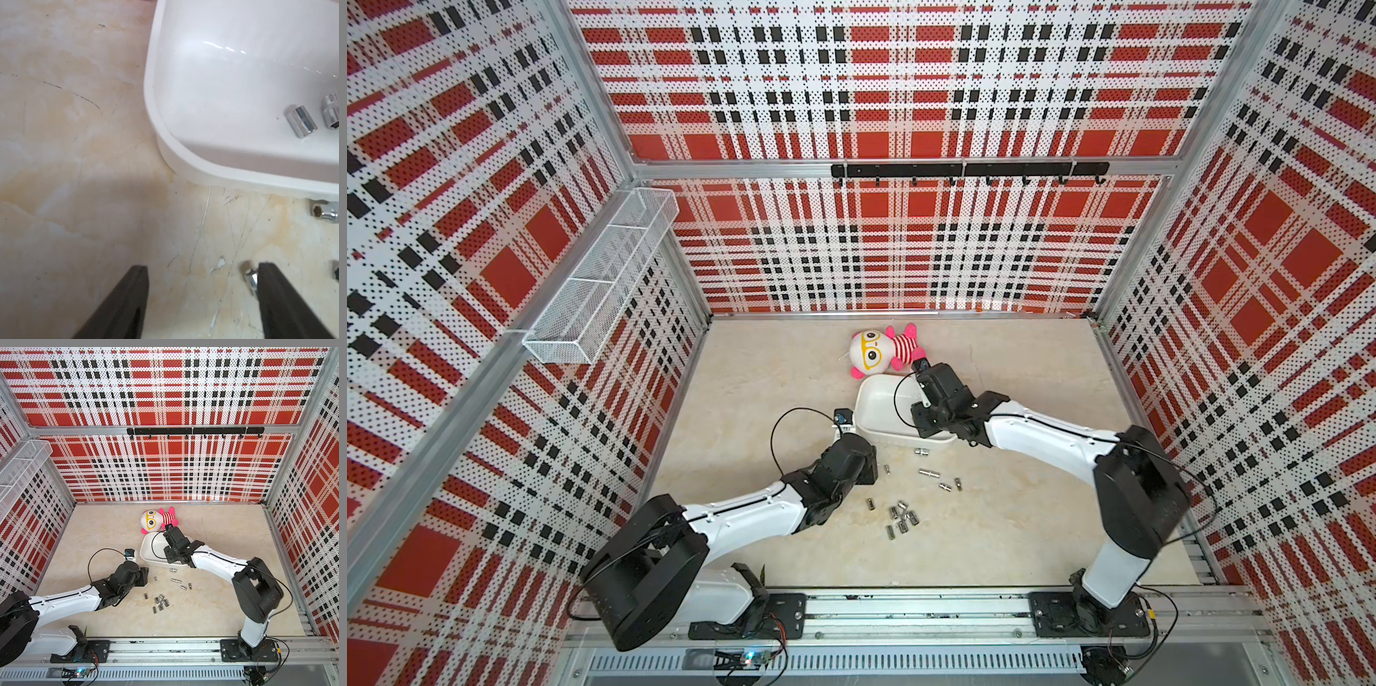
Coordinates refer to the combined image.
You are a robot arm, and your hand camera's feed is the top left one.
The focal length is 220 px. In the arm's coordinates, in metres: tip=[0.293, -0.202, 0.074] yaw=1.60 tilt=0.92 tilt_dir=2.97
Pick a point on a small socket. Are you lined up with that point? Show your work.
Small socket: pixel (250, 278)
Where the gripper would land if lowered straight down: (177, 269)
Offset right in the picture ≈ 0.054 m
Offset up in the picture ≈ -0.007 m
Picture right, in the arm's axes = (cos(yaw), sin(yaw)) = (cos(1.60), sin(1.60)) = (-0.029, 1.000)
Picture up, in the arm's axes = (-sin(yaw), cos(yaw)) = (-1.000, -0.029)
Move = offset right × picture right + offset up × picture up = 0.054 × (-0.029, 1.000) + (-0.007) × (-1.000, -0.029) = (0.005, 0.054) m
New position = tip + move = (0.293, -0.202) + (0.005, 0.054) = (0.298, -0.148) m
Length of the move = √(0.005² + 0.054²) = 0.054 m
Lined up (within 0.02 m)? 0.054 ≥ 0.02, so no
